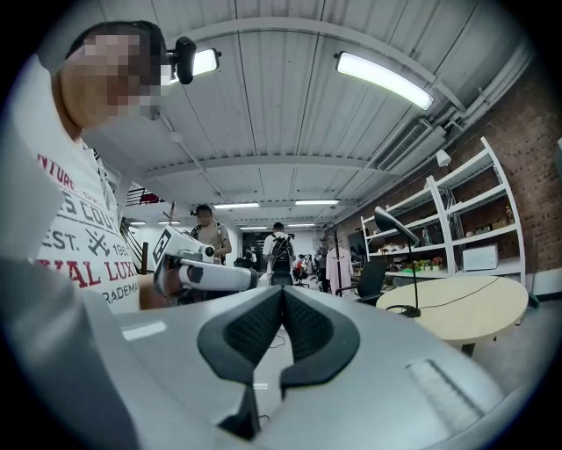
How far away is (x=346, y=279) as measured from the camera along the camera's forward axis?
2.306 metres

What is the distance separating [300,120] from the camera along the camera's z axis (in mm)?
1549

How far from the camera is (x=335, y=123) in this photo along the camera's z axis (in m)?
1.564

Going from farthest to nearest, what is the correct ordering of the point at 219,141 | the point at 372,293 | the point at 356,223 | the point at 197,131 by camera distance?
the point at 356,223, the point at 219,141, the point at 197,131, the point at 372,293

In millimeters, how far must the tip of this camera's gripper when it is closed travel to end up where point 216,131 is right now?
2246

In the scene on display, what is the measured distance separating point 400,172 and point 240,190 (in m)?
3.729

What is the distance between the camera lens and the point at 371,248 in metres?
3.246

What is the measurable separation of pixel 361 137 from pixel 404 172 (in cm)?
129.3

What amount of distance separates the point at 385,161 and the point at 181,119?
3330 millimetres

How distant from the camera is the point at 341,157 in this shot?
224.3 centimetres

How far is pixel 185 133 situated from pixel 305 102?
1739 millimetres

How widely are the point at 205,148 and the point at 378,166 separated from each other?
10.311 ft

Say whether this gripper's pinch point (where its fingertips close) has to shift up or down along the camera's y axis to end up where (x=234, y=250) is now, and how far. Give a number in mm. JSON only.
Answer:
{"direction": "down", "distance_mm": 1003}

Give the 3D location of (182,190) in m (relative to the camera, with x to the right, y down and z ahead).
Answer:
(-2.731, -0.873, 2.978)

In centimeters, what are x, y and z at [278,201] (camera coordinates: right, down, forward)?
(-17.5, -66.7, 411.8)

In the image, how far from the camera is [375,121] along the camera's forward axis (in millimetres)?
1419

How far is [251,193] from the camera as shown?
3529 millimetres

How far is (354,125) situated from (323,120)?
1.568 feet

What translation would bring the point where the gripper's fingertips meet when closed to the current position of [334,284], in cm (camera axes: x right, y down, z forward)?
(97.3, 114.1, 224.8)

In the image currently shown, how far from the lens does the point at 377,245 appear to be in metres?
3.176

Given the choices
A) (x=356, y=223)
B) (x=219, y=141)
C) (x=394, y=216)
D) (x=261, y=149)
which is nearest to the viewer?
(x=219, y=141)

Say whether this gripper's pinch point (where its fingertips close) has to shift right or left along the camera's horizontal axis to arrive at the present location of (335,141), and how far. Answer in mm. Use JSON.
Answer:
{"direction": "right", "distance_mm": 834}

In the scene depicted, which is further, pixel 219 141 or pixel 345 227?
pixel 345 227

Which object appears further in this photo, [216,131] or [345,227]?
[345,227]

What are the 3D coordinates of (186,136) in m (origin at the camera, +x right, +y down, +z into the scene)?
(-1.492, -1.317, 1.537)

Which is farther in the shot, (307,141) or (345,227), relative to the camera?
(345,227)

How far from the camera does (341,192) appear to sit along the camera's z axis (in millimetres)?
3686
